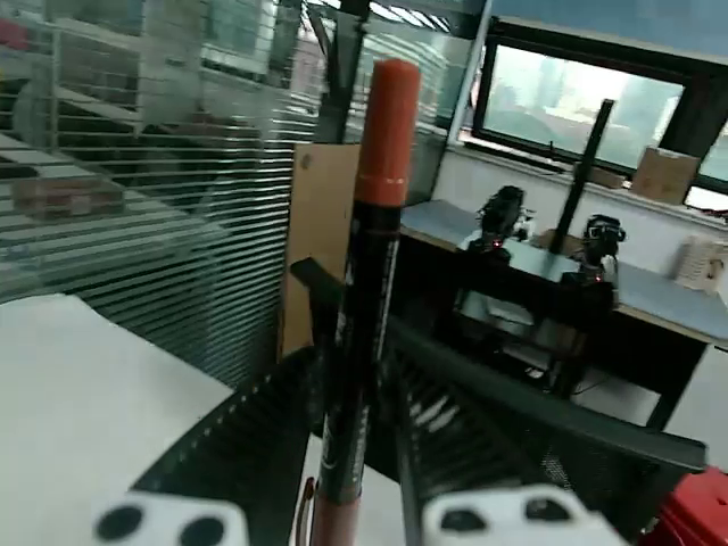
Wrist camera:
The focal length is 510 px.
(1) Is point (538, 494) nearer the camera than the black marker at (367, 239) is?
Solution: Yes.
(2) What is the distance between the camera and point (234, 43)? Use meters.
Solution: 0.935 meters.
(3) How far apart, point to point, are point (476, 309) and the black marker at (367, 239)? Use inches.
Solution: 46.9 inches.
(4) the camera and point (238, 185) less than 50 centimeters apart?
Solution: No.
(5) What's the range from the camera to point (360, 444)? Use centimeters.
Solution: 13.8 centimeters.
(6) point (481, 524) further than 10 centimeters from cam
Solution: No.
